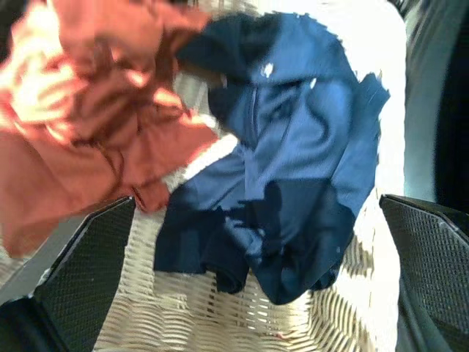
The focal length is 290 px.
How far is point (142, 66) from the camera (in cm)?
21.9
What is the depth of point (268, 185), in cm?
22.2
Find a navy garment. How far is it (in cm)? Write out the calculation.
Location: (272, 209)
Endpoints: (259, 281), (290, 14)
Size in pixels = sqrt((290 - 259)**2 + (281 - 14)**2) = 269 px
Real size ~ 21.2 cm
Depth = focal length * real size / size in pixels = 290 * 21.2 / 269 = 22.9 cm
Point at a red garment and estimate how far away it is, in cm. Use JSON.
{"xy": [97, 125], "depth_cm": 21.3}
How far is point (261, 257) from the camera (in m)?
0.228
